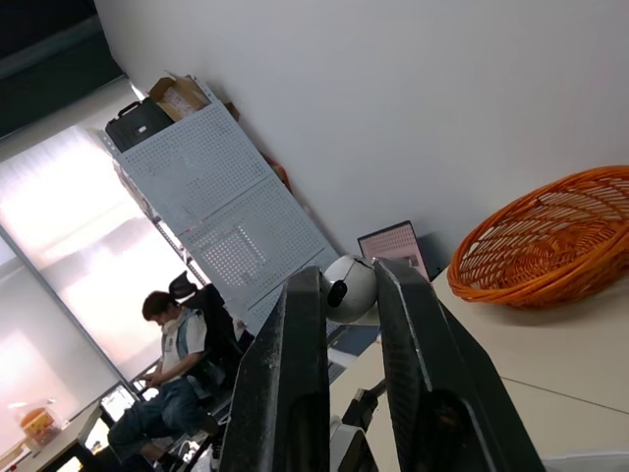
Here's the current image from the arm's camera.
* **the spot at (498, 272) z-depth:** 60 centimeters.
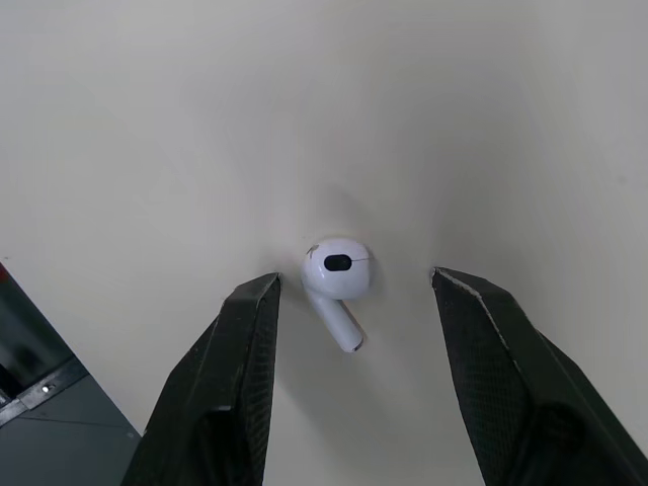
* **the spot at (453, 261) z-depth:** 10 centimeters.
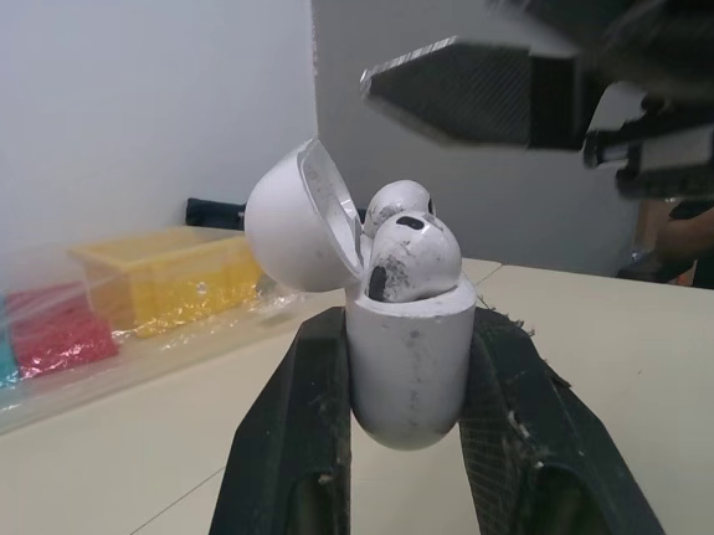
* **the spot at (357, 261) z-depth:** 8 centimeters.
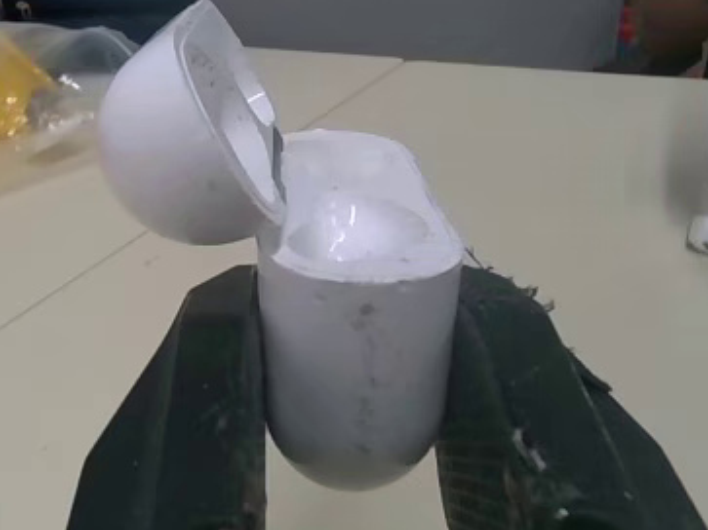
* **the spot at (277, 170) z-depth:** 8 centimeters.
